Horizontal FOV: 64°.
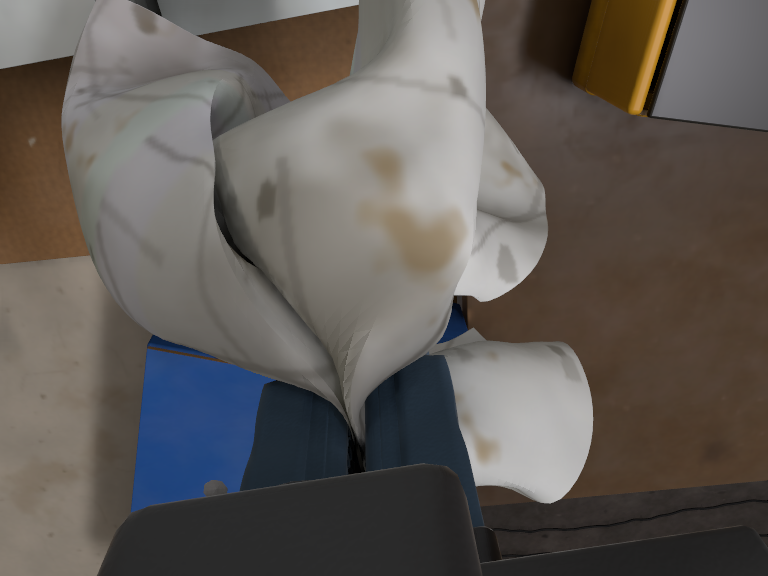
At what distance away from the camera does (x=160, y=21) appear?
165mm

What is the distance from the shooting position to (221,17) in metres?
0.315

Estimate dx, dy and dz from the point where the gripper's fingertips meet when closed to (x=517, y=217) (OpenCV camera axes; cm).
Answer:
(4.2, -3.5, 1.5)

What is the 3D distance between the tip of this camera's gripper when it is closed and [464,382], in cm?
2.9

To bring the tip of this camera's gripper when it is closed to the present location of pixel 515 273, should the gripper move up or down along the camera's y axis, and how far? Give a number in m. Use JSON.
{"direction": "up", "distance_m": 0.018}

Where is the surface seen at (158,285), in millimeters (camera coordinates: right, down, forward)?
(-41, 0, 112)

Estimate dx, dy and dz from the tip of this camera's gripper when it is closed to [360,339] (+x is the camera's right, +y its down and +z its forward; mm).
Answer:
(1, -7, -60)

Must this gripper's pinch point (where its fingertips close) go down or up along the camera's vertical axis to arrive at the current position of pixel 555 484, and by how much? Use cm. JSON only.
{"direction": "down", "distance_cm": 4.0}

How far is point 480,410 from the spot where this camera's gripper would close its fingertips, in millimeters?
35

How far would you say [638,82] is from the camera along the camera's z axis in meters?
0.288

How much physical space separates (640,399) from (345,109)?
0.453 metres

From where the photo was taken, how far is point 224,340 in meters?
0.109

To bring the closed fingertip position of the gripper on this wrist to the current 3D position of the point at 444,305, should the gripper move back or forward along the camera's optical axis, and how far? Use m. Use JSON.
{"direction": "back", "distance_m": 0.054}

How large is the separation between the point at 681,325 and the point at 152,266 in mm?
437

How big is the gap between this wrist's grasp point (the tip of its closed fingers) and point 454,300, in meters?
0.324

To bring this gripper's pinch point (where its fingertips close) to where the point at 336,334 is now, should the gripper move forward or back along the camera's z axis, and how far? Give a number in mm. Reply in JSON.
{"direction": "back", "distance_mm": 57}

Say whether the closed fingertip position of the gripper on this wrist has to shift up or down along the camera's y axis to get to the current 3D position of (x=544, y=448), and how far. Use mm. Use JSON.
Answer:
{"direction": "down", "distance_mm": 29}

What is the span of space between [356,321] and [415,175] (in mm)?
27

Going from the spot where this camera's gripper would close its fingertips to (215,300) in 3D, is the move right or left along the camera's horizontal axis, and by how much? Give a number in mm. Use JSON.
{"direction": "left", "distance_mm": 24}

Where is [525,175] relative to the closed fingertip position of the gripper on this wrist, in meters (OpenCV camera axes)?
(0.048, -0.049, 0.031)
